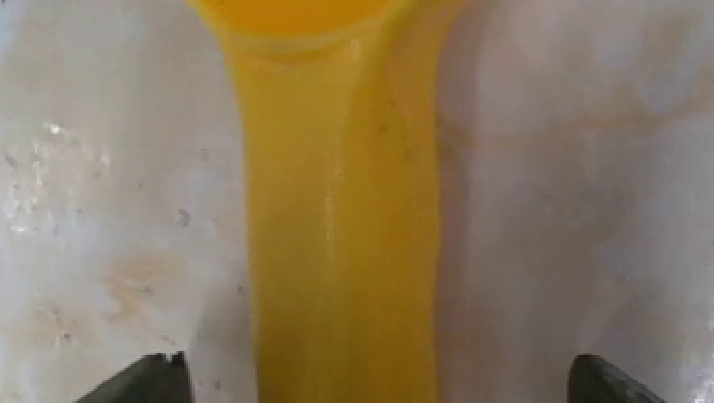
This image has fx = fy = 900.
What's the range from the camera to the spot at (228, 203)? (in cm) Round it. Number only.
16
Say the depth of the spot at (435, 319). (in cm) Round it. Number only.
15
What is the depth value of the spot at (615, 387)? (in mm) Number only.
124
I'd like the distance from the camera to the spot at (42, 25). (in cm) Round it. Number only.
17
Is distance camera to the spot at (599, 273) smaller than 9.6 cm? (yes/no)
No
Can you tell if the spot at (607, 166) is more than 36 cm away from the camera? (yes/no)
No
